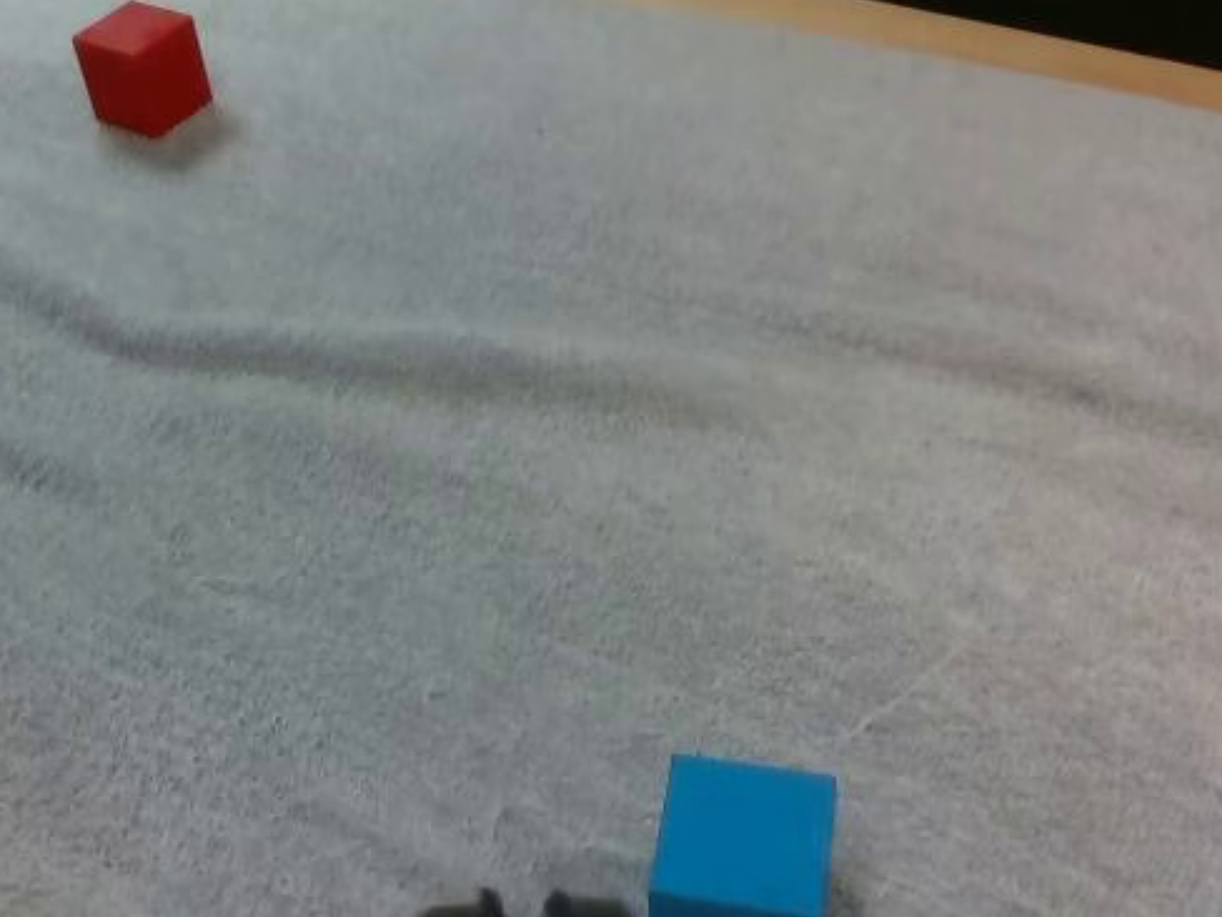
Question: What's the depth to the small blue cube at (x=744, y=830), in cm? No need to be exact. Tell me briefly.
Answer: The range from the camera to the small blue cube at (x=744, y=830) is 36 cm.

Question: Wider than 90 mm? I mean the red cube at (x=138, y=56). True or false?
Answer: False

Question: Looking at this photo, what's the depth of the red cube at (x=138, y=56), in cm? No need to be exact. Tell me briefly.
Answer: The distance between the lens and the red cube at (x=138, y=56) is 64 cm.

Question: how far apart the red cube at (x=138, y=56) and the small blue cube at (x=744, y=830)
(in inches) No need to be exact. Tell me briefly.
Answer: From the red cube at (x=138, y=56) to the small blue cube at (x=744, y=830) it is 17 in.

